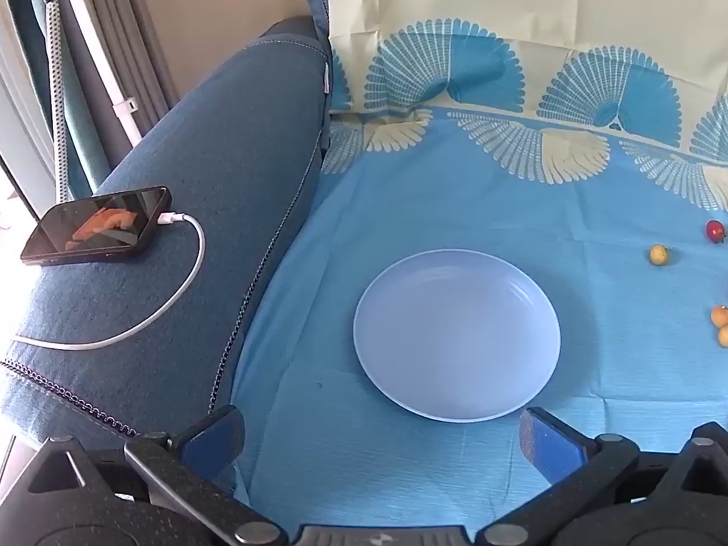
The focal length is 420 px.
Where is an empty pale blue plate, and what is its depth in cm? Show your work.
Location: (456, 334)
Edges: (353, 336), (560, 336)
Size in pixels = 560 - 353 = 207 px
True size ≈ 19.3 cm
Distance = focal length * true size / size in pixels = 420 * 19.3 / 207 = 39.2 cm
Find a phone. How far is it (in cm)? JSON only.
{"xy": [95, 225], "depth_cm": 29.0}
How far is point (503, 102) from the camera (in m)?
0.596
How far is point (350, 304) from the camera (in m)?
0.436
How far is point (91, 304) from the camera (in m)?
0.258
